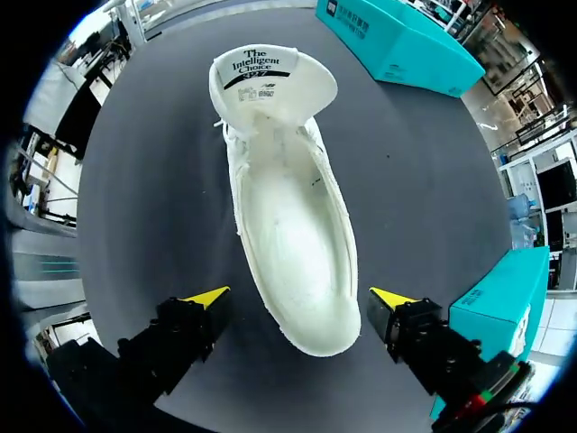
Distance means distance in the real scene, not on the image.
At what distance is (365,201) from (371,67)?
270mm

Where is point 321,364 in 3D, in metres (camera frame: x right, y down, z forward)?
(0.026, 0.182, 0.191)

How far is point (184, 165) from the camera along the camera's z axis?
209mm

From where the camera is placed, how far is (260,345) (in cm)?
18.9

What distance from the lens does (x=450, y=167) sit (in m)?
0.246

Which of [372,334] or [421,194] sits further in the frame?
[421,194]

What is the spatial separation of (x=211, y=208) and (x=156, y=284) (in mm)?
131

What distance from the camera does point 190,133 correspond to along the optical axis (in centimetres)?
21.6

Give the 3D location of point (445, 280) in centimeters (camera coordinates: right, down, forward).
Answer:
(22.3, 9.0, 21.8)

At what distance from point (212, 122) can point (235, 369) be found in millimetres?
338

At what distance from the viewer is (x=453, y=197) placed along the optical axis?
0.238m

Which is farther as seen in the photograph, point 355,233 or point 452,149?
point 452,149

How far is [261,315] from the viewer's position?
19.5 cm

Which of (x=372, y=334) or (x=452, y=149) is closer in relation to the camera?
(x=372, y=334)

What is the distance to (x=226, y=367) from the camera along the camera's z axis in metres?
0.180

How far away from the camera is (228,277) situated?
7.76 inches

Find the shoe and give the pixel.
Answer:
(292, 225)

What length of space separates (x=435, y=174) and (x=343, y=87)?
20.4 centimetres
